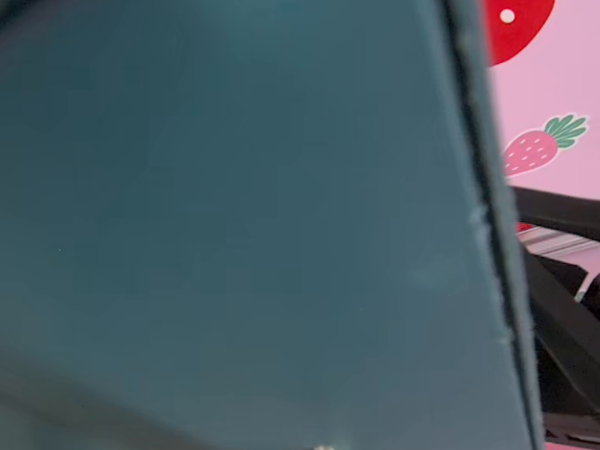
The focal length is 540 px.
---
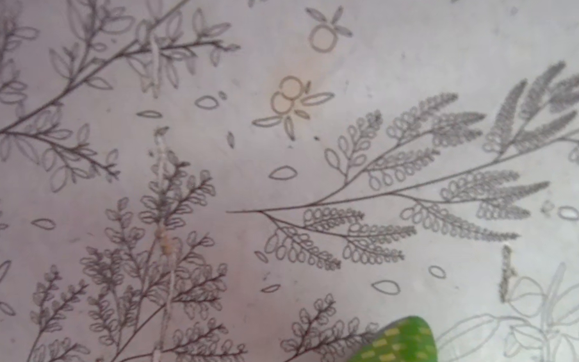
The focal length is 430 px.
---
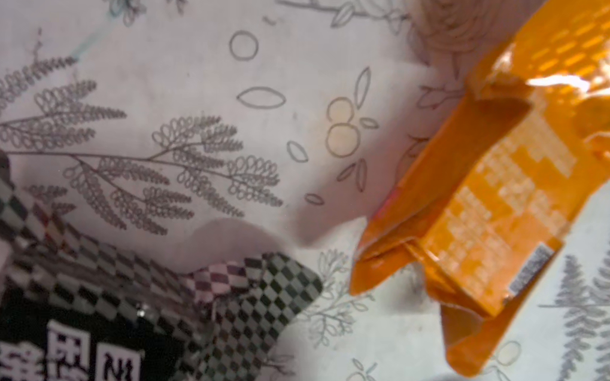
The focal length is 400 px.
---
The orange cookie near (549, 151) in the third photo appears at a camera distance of 4.1 inches.
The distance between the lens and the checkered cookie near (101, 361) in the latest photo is 2.6 inches.
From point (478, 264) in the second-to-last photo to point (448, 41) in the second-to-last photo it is 1.9 inches.
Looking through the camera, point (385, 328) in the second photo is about 4.0 inches away.
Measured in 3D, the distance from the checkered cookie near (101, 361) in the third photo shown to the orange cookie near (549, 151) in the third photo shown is 4.0 inches.
